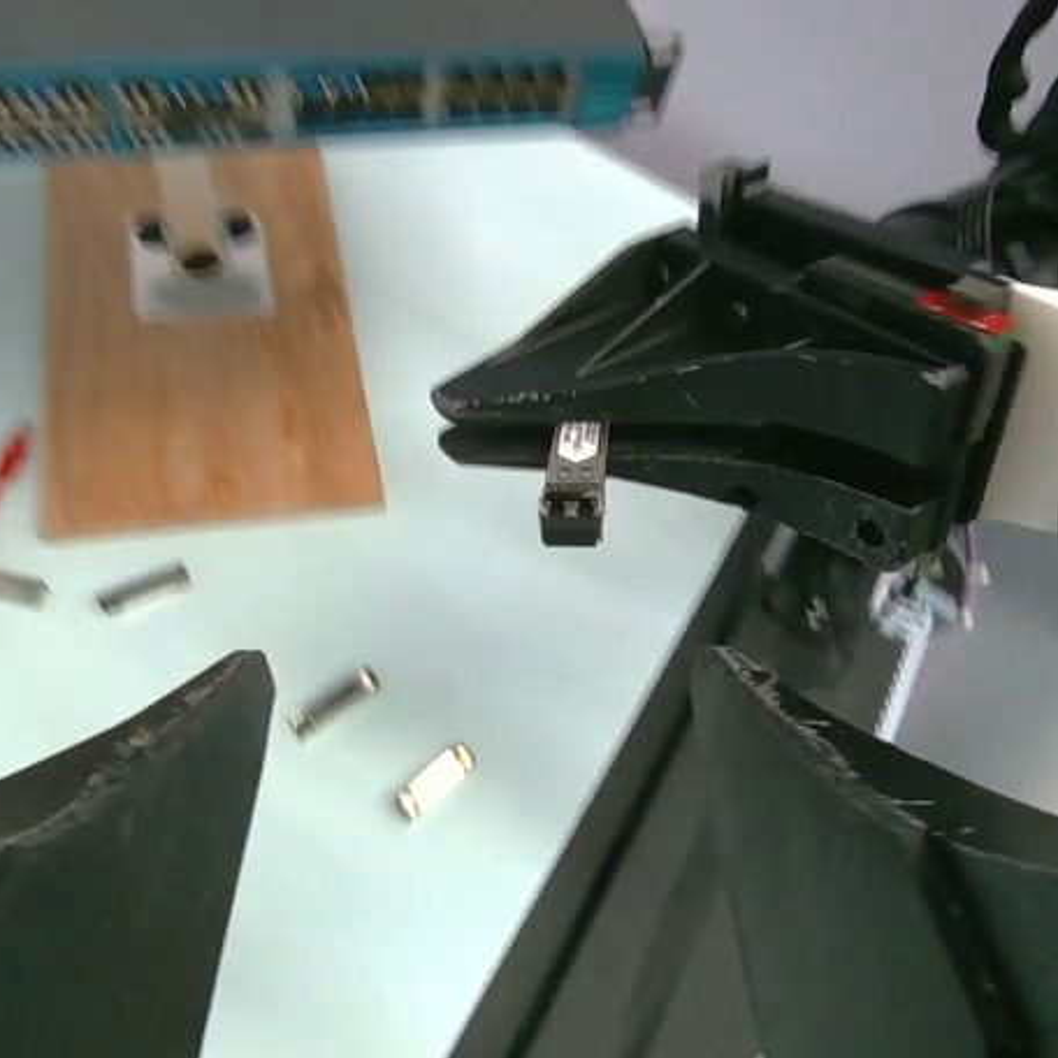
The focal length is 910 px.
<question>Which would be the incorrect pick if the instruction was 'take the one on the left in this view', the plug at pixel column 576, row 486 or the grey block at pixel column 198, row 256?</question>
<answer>the plug</answer>
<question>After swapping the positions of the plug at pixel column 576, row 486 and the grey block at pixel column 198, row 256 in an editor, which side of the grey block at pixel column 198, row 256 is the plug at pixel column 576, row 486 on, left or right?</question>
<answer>left</answer>
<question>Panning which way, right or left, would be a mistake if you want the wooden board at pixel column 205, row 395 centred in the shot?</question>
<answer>right</answer>
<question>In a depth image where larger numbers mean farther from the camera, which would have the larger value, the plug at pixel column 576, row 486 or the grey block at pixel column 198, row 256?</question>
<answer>the grey block</answer>
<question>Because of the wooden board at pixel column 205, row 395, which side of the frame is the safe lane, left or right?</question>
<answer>right</answer>
